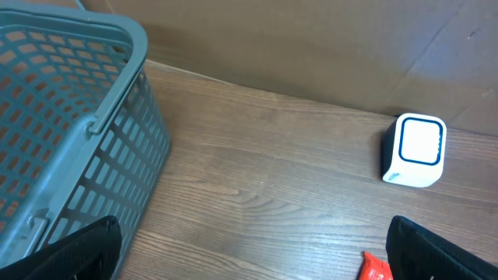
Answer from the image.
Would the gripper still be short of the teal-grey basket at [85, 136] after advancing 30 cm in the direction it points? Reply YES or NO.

NO.

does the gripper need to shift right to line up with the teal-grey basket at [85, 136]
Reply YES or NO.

NO.

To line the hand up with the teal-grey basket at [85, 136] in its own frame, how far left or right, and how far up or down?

18.1 cm to the left; 4.5 cm down.

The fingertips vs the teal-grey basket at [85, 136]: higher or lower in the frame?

Lower.

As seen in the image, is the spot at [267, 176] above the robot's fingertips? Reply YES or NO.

YES.

